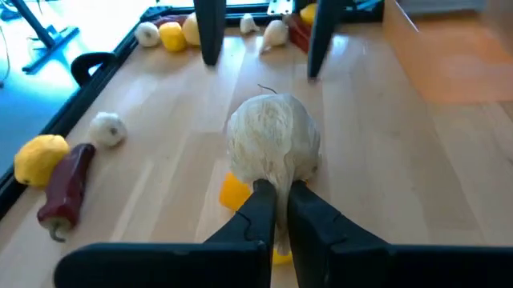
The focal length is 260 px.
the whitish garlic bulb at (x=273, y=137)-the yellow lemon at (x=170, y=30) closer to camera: the whitish garlic bulb
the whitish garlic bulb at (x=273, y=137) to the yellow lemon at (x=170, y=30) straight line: 19 inches
